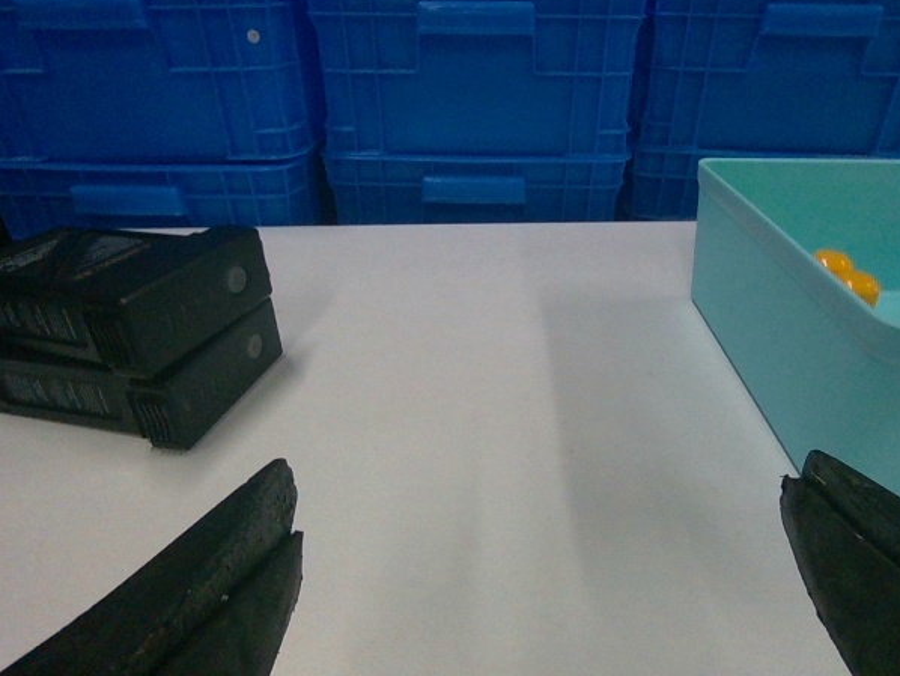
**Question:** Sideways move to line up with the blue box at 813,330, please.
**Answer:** My estimate is 13.0cm to the right.

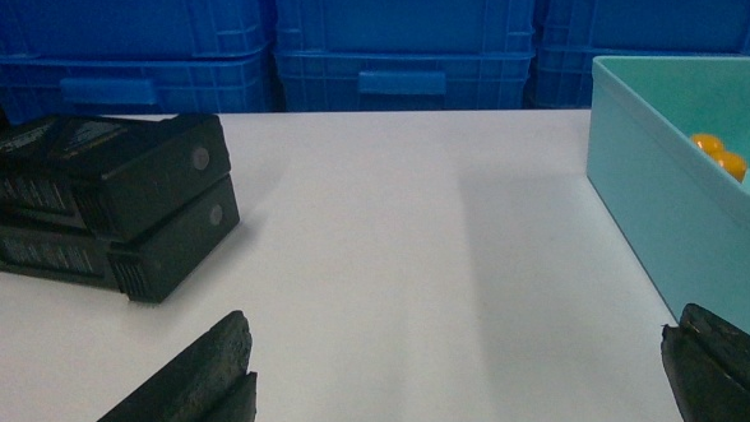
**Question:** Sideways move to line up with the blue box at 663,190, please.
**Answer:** My estimate is 13.2cm to the right.

